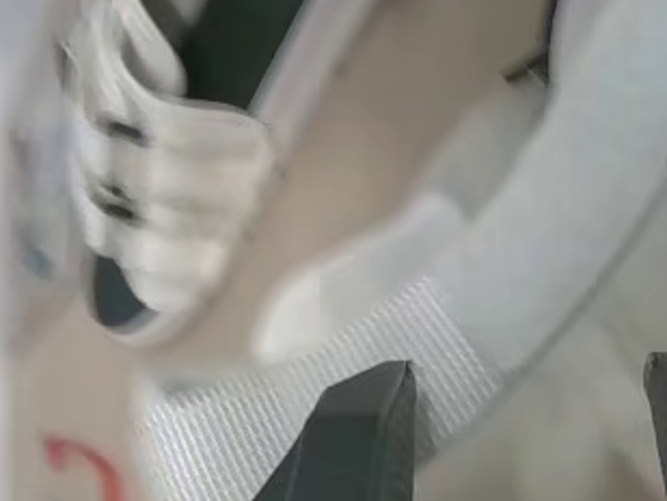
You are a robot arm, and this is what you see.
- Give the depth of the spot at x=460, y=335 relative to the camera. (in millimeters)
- 101 mm
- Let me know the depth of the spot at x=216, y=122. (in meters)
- 0.319 m
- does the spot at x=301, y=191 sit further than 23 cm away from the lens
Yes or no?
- yes
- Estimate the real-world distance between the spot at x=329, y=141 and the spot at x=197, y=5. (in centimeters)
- 9.0 cm
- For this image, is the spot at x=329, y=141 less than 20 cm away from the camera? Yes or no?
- no
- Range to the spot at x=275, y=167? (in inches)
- 13.0 in
